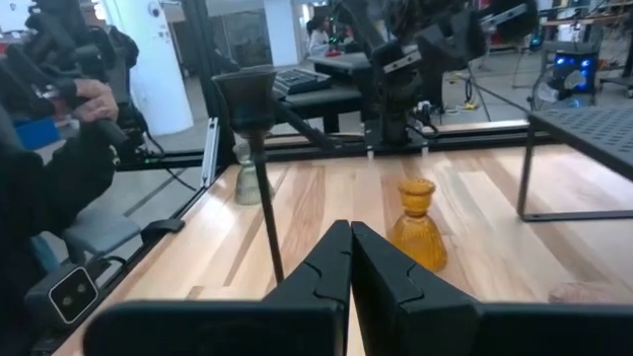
Q1. Along the viewing direction, how far away is the person at pixel <70, 181>?
[a] 0.619m
[b] 0.154m
[c] 0.309m
A1. [a] 0.619m

Q2. Check whether the point at <553, 89> lies at a greater depth than the point at <154, 112>.
[a] Yes
[b] No
A2. [b] No

Q3. How much distance separates the camera from the point at <337, 67>?
[a] 1.091m
[b] 1.699m
A3. [a] 1.091m

